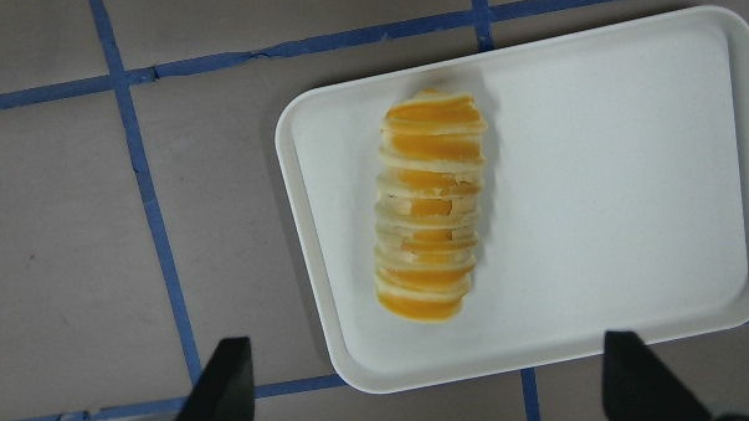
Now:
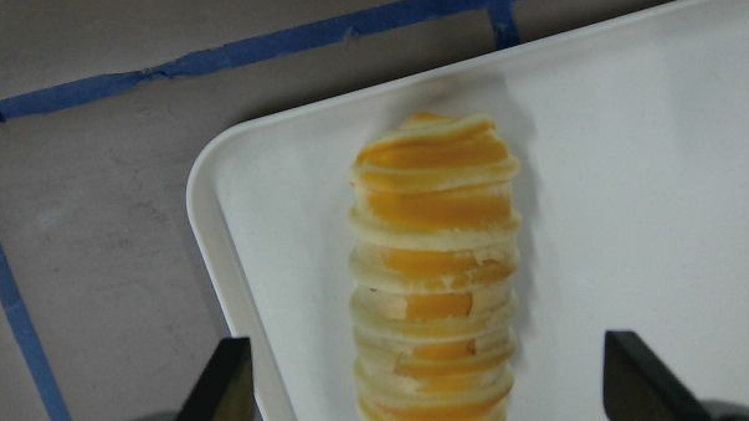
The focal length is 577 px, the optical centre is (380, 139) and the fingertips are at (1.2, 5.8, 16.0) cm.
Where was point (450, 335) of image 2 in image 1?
[436, 225]
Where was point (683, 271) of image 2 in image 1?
[593, 206]
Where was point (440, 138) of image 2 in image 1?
[438, 104]
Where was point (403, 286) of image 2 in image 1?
[410, 192]
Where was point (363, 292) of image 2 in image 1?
[384, 198]
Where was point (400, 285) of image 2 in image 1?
[408, 192]
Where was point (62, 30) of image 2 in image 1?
[203, 22]
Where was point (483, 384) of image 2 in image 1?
[456, 261]
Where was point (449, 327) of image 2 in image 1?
[436, 220]
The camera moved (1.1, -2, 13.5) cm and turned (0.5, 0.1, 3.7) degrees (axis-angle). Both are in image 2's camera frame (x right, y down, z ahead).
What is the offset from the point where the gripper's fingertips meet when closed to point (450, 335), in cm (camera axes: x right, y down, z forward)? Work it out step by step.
Same point in image 1: (436, 225)
Lens distortion: small
Without the rotation = (436, 225) rotated by (-0.5, -0.1, -3.7) degrees = (441, 226)
Shift in y = 226 − 335 = -109 px
Pixels from centre = 226 − 139 = 87 px
Depth = (focal length × move down − pixels from centre × move ahead) / shift = (577 × (-2) − 87 × 13.5) / (-109) = (-1154 − 1174.5) / (-109) = -2328.5 / (-109) = 21.4 cm
Right of the camera = (x − centre x) × depth / focal length = (450 − 380) × 21.4 / 577 = 2.6 cm
Down from the camera = (y − centre y) × depth / focal length = (335 − 139) × 21.4 / 577 = 7.3 cm
From the fingertips = (right, down, depth) − fingertips = (2.6, 7.3, 21.4) − (1.2, 5.8, 16.0) = (1.4, 1.5, 5.4) cm
Between the fingers? no
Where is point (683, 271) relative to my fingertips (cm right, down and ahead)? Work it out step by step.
Same point in image 1: (593, 206)
Lens distortion: small
Without the rotation = (593, 206) rotated by (-0.5, -0.1, -3.7) degrees = (596, 197)
Shift in x = 596 − 683 = -87 px
Pixels from centre = 596 − 380 = 216 px
Depth = (focal length × move right − pixels from centre × move ahead) / shift = (577 × 1.1 − 216 × 13.5) / (-87) = (634.7 − 2916) / (-87) = -2281.3 / (-87) = 26.2 cm
Right of the camera = (x − centre x) × depth / focal length = (683 − 380) × 26.2 / 577 = 13.8 cm
Down from the camera = (y − centre y) × depth / focal length = (271 − 139) × 26.2 / 577 = 6.0 cm
From the fingertips = (right, down, depth) − fingertips = (13.8, 6.0, 26.2) − (1.2, 5.8, 16.0) = (12.6, 0.2, 10.2) cm
Between the fingers? no
